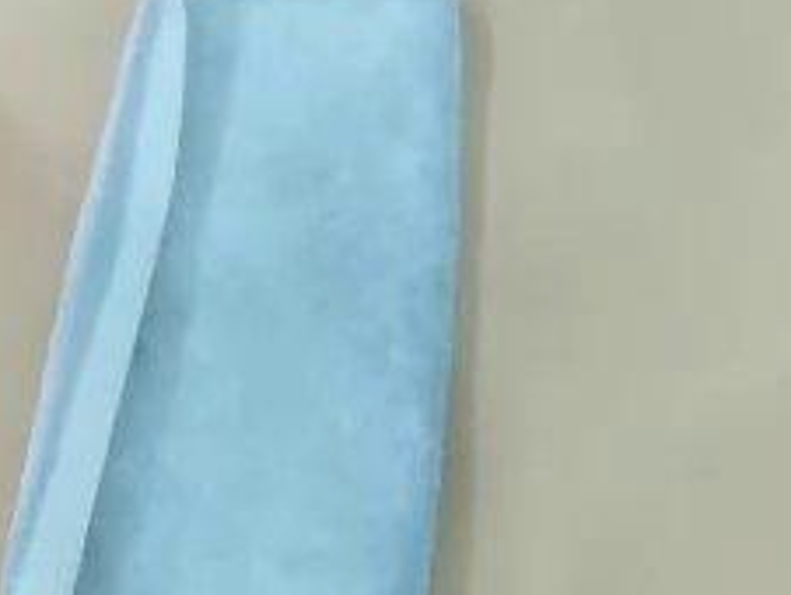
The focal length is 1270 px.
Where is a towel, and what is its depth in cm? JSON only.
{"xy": [225, 512], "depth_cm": 46.6}
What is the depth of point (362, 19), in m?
0.58
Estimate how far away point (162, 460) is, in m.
0.48
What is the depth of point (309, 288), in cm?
50.9
